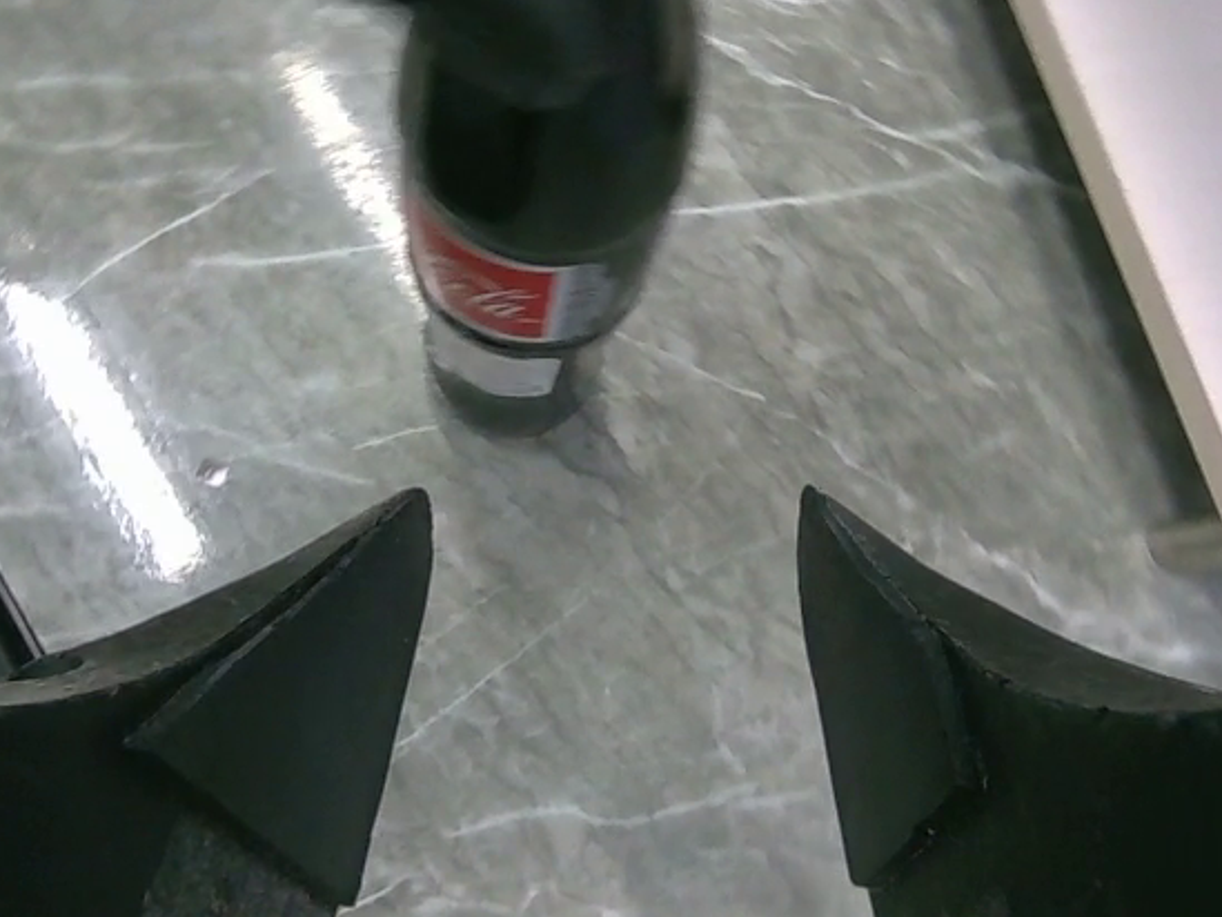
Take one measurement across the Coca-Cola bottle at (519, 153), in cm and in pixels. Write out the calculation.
Real size ≈ 5.5 cm
Endpoints: (403, 152), (688, 155)
Size in pixels = √((688 - 403)² + (155 - 152)²) = 285 px
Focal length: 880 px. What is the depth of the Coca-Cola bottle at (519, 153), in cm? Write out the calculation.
Depth = focal length × real size / size in pixels = 880 × 5.5 / 285 = 17.0 cm
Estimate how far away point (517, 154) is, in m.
0.152
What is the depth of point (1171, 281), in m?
0.329
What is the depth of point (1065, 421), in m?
0.379
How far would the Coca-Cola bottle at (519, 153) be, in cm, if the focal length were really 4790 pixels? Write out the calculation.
Depth = focal length × real size / size in pixels = 4790 × 5.5 / 285 = 92.4 cm
